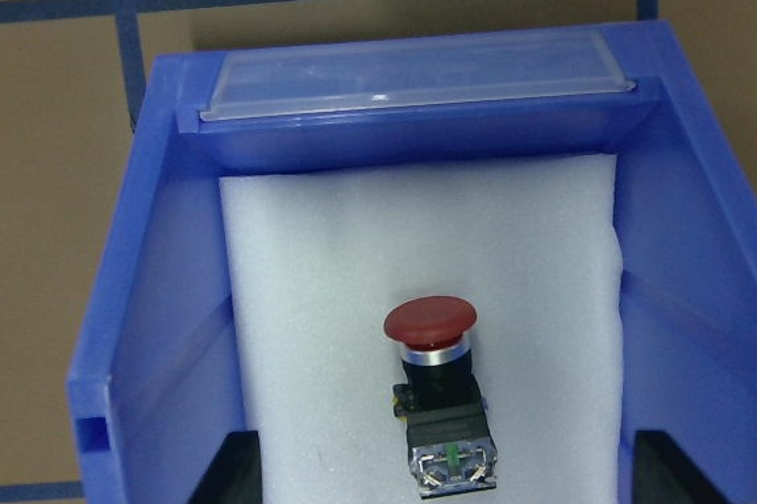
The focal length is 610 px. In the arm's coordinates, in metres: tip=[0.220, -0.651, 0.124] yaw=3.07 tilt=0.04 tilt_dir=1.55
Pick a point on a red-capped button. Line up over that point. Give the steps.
Red-capped button: at (435, 320)
Going straight down, the gripper lands at: (435, 337)
Offset right in the picture ≈ 0.001 m
Offset up in the picture ≈ 0.005 m
Picture right, in the arm's axes = (cos(yaw), sin(yaw)) = (cos(3.07), sin(3.07)) = (-0.997, 0.072)
Picture up, in the arm's axes = (-sin(yaw), cos(yaw)) = (-0.072, -0.997)
Move = offset right * picture right + offset up * picture up = 0.001 * (-0.997, 0.072) + 0.005 * (-0.072, -0.997) = (-0.001, -0.005) m
Goal = tip + move = (0.220, -0.651) + (-0.001, -0.005) = (0.219, -0.656) m
Distance to move = sqrt((-0.001)^2 + (-0.005)^2) = 0.005 m
Lined up to begin with (within 0.02 m)? 0.005 < 0.02, so yes
